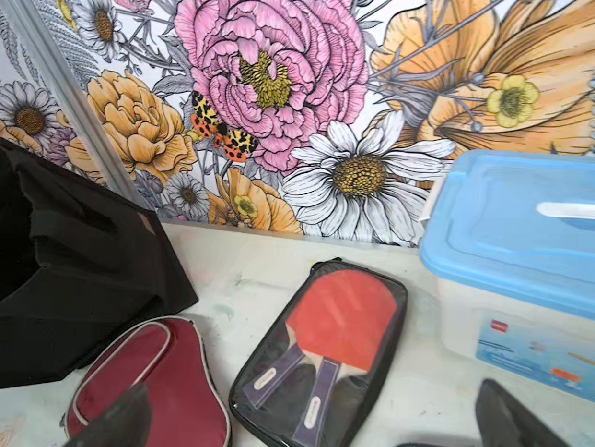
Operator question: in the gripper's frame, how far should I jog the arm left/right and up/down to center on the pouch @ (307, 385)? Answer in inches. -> left by 0.3 in, down by 11.5 in
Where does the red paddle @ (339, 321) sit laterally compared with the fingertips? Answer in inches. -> right by 1.6 in
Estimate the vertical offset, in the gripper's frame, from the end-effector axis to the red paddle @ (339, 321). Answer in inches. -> down by 10.6 in
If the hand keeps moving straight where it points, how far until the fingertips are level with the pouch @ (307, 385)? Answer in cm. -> 22.1 cm
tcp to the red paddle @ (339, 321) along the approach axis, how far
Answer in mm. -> 306 mm
